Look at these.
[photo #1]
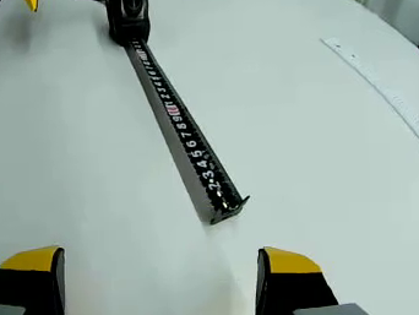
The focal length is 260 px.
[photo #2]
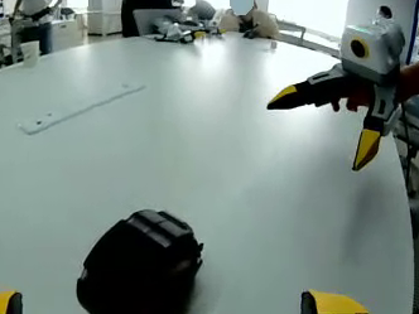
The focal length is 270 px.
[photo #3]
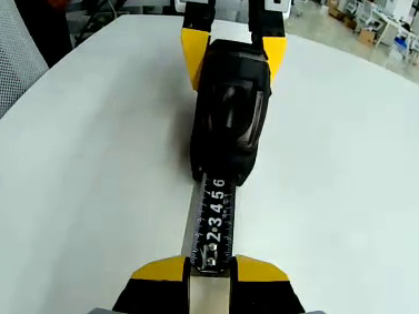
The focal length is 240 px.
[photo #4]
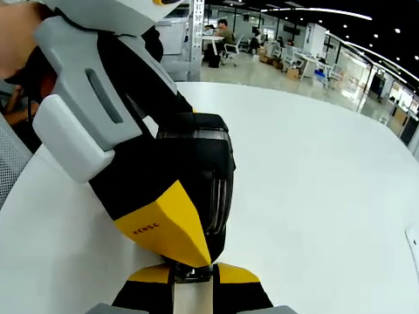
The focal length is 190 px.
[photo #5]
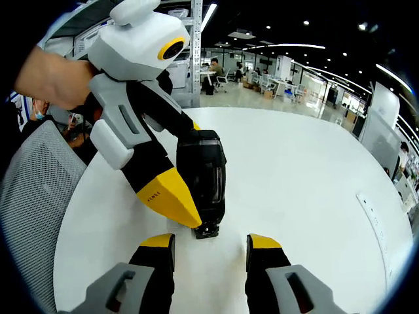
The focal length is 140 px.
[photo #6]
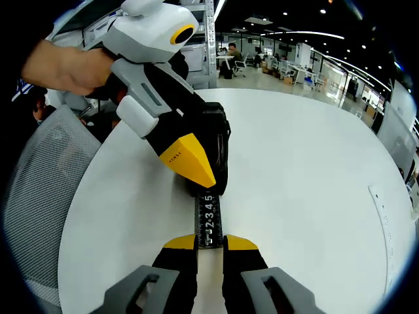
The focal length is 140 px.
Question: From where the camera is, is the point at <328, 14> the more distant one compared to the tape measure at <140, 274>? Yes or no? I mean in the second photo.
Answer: Yes

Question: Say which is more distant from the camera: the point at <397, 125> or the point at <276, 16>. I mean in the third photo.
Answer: The point at <397, 125>

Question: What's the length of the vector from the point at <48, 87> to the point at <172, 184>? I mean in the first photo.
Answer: 170 mm

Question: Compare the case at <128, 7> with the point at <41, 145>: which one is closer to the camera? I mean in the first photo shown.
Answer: The point at <41, 145>

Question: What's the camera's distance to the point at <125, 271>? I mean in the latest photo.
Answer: 95 mm

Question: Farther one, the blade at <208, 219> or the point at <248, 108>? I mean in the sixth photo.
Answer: The point at <248, 108>

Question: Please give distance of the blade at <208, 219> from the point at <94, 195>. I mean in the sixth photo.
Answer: 184 mm

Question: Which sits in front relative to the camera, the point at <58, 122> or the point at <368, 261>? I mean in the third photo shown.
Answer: The point at <368, 261>

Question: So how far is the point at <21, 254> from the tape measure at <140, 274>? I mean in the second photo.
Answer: 161 mm

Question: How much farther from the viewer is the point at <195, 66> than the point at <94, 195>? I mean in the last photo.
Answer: 750 mm

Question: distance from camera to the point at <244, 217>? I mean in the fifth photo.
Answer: 158 mm

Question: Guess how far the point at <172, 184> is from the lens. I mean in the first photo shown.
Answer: 188 mm

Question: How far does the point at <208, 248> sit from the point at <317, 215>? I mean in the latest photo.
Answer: 136 mm

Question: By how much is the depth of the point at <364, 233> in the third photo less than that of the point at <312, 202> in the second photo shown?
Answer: 168 mm

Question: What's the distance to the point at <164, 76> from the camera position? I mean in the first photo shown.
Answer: 250 mm

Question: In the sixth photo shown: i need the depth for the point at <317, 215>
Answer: 128 mm

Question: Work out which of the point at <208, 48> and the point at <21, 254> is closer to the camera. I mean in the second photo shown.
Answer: The point at <21, 254>

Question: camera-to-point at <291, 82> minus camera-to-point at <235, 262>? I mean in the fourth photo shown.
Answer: 3276 mm

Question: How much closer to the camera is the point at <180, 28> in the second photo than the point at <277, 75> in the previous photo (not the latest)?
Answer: 2932 mm

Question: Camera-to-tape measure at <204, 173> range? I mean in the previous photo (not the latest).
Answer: 108 mm

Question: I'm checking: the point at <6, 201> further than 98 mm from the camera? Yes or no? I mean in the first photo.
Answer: Yes

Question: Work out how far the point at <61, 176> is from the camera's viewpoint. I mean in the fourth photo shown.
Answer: 172 mm

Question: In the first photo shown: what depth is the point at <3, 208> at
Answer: 144 mm

